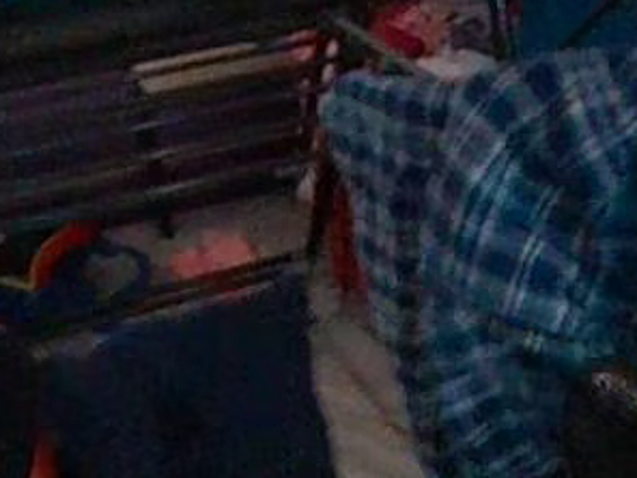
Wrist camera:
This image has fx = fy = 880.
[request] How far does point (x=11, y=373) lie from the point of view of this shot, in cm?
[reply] about 8.9 cm
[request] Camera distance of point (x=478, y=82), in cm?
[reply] about 25.0 cm
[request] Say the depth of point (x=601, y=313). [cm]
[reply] about 24.7 cm
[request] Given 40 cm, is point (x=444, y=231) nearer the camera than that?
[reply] yes
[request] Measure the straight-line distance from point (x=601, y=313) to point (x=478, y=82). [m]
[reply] about 0.073 m
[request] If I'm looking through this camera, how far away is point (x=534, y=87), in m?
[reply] about 0.244 m
